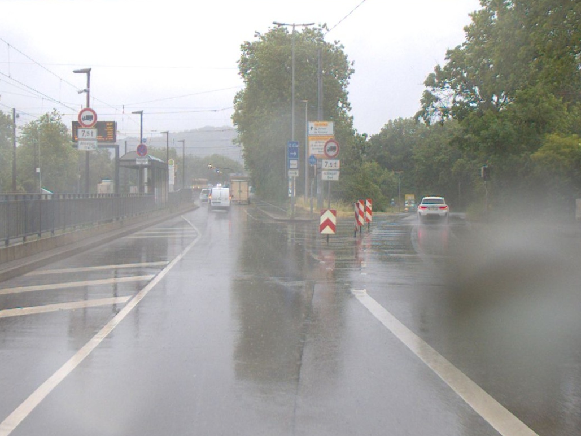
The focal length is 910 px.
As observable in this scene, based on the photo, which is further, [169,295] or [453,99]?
[453,99]

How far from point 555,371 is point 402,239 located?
21.1m

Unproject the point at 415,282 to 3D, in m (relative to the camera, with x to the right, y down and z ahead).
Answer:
(3.97, 1.96, 29.23)

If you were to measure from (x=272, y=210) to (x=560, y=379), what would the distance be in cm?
2170

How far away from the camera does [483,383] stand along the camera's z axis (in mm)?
7594

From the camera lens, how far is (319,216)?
96.8 ft

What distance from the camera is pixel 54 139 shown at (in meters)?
27.8

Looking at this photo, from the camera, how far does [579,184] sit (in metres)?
54.9

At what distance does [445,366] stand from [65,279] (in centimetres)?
2120

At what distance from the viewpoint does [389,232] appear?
95.8 ft

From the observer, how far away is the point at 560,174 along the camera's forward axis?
53597mm

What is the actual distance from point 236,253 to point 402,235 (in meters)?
5.36

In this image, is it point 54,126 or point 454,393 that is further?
point 54,126

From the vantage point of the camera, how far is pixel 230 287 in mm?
29220

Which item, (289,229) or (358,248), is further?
(358,248)

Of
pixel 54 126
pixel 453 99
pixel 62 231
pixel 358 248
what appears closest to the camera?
pixel 62 231

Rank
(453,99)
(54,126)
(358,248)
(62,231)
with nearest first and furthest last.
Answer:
(62,231), (54,126), (358,248), (453,99)

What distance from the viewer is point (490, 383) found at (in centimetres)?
757

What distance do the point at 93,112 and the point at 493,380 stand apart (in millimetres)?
22256

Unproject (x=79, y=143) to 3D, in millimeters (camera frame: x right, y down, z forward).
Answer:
(-6542, -2193, 28042)

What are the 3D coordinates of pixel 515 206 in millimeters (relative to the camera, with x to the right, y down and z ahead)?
(13667, -685, 55826)

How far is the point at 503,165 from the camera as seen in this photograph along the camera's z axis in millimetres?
56031

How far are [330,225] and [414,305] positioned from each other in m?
3.59
